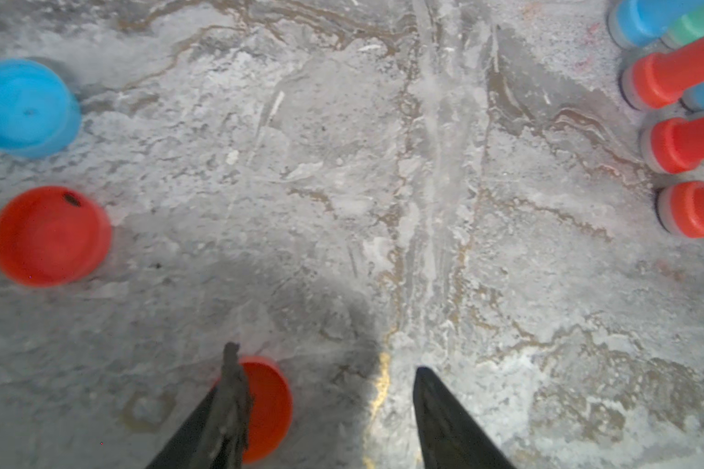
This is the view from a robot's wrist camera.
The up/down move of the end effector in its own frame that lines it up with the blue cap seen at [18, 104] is 0.073 m up.
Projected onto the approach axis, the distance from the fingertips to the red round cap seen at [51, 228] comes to 0.015 m.
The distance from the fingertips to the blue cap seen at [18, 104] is 0.122 m.
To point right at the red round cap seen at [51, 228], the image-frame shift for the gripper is up.
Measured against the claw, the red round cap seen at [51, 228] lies left.
